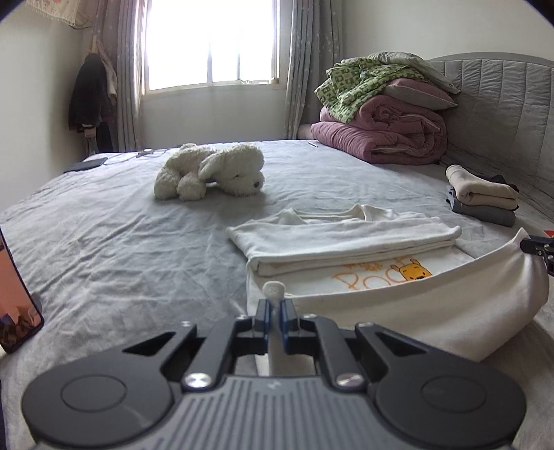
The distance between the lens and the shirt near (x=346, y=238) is 0.38 m.
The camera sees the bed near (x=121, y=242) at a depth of 0.38 m.
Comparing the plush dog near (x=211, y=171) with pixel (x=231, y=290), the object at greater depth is the plush dog near (x=211, y=171).
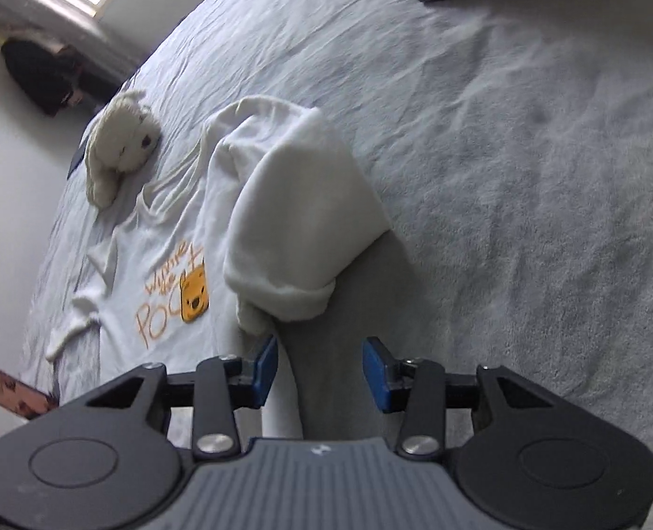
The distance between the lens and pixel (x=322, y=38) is 0.33 m.
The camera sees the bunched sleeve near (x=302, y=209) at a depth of 0.19 m.
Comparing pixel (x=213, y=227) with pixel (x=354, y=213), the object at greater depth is pixel (x=213, y=227).
